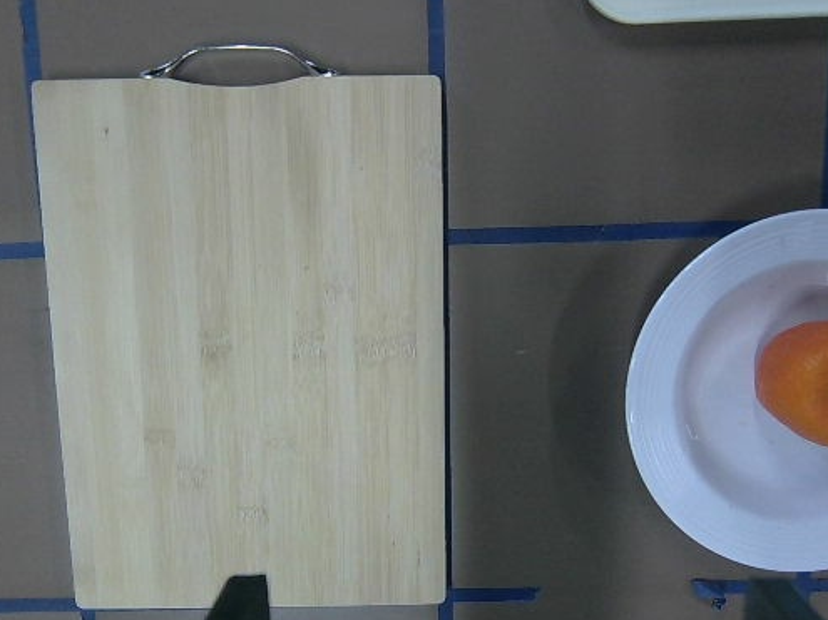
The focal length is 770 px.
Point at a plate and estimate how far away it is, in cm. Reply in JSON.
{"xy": [775, 502], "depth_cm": 49.6}
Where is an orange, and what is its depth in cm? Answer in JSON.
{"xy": [827, 378], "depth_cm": 43.1}
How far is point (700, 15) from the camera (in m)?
0.452
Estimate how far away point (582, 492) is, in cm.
51.1
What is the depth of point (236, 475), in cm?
49.1
